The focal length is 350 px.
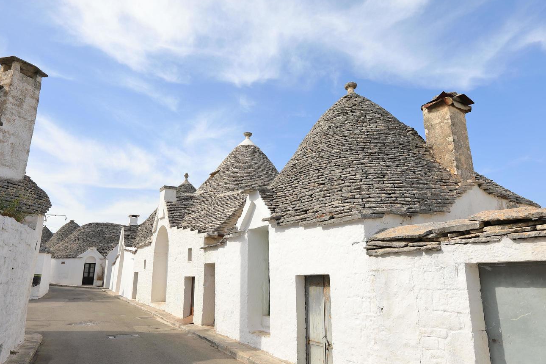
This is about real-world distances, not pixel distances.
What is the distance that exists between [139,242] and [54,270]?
1907 cm

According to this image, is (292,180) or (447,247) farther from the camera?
(292,180)

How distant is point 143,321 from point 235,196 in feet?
18.9

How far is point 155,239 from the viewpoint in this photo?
17.5 meters

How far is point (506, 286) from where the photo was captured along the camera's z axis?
422 cm

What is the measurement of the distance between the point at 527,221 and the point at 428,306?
5.44ft

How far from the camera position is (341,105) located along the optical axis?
32.2ft

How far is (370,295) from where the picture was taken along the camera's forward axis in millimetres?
5493

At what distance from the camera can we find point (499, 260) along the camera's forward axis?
4032 millimetres

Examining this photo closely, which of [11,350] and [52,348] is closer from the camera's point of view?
[11,350]

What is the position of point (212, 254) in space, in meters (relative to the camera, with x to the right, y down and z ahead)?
(-1.93, 2.31, 11.28)

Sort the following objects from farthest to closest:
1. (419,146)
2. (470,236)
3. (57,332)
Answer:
1. (57,332)
2. (419,146)
3. (470,236)

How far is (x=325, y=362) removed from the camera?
21.7ft

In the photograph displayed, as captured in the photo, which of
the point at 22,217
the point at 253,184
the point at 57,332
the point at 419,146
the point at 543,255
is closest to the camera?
the point at 543,255

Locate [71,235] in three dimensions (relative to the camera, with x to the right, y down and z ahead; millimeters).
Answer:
(-20315, 5383, 36302)

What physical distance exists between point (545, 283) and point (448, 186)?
3.58m

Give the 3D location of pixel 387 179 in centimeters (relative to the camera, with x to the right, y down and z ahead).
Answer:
(231, -5, 697)

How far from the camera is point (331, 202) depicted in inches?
268

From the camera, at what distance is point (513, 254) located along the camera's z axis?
12.9 ft

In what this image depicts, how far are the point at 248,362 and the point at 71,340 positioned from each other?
17.8ft

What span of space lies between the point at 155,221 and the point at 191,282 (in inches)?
208

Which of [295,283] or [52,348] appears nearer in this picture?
[295,283]

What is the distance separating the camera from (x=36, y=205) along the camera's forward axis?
344 inches
